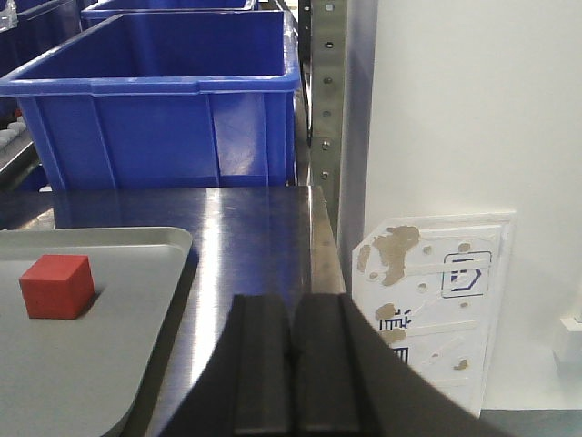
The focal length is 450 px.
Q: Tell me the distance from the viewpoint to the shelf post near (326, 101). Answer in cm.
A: Roughly 68.2 cm from the viewpoint.
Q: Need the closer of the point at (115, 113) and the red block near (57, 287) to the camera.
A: Looks like the red block near (57, 287).
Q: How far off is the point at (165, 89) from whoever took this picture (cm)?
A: The camera is 51.1 cm from the point at (165, 89).
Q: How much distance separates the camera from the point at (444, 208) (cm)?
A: Somewhere near 83.6 cm.
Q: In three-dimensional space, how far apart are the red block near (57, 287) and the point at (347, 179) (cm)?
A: Roughly 60.4 cm in a straight line.
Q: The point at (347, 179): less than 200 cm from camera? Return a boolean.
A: true
